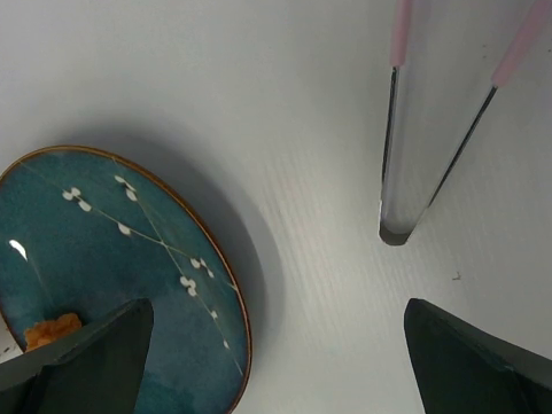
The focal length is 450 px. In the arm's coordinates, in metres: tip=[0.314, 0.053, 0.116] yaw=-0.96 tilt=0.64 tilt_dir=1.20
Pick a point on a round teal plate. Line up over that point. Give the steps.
Round teal plate: pixel (87, 233)
Where the gripper would land: (353, 222)
Offset right in the picture ≈ -0.179 m
Offset up in the picture ≈ -0.024 m
Picture right, in the arm's axes = (cos(yaw), sin(yaw)) = (cos(-0.96), sin(-0.96)) = (0.574, -0.819)
Picture up, in the arm's axes = (-sin(yaw), cos(yaw)) = (0.819, 0.574)
Move = offset right × picture right + offset up × picture up = -0.179 × (0.574, -0.819) + (-0.024) × (0.819, 0.574) = (-0.122, 0.133) m
New position = tip + move = (0.314, 0.053) + (-0.122, 0.133) = (0.192, 0.186) m
Distance to move = √((-0.122)² + 0.133²) = 0.180 m
Lined up before moving (within 0.02 m)? 0.180 ≥ 0.02, so no
